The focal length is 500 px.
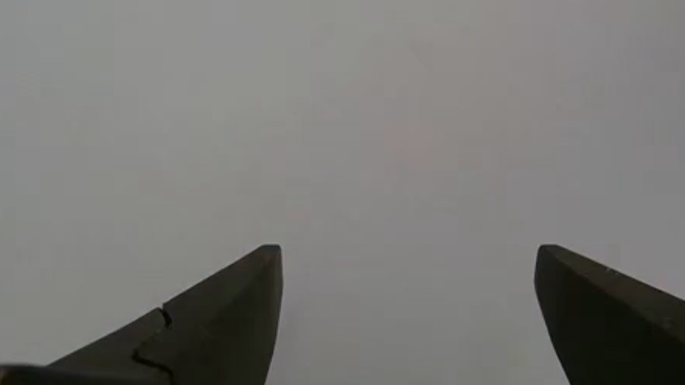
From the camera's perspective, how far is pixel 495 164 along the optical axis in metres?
0.19

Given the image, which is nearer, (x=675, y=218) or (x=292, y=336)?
(x=292, y=336)

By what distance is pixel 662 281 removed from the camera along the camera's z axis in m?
0.18

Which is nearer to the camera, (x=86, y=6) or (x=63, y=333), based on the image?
(x=63, y=333)

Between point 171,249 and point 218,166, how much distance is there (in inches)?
1.24

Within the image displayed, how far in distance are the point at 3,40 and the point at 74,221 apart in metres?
0.07

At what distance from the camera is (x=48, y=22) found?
178mm

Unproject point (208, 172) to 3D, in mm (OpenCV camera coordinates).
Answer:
(-46, -7, 171)

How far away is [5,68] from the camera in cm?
17.1

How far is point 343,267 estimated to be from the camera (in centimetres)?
17.1

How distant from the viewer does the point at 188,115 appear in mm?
174

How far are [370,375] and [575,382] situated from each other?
8.3cm

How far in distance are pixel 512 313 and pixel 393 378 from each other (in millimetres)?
49

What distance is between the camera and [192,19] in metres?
0.19

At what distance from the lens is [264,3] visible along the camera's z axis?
0.19m

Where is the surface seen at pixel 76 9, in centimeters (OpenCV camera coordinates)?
(-9.6, -6.6, 18.1)

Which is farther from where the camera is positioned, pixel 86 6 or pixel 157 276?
pixel 86 6

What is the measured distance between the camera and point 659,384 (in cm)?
6.7

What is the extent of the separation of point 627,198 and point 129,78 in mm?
191

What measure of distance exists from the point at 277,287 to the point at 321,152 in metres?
0.09

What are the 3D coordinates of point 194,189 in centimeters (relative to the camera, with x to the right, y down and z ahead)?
(-5.0, -0.1, 16.9)
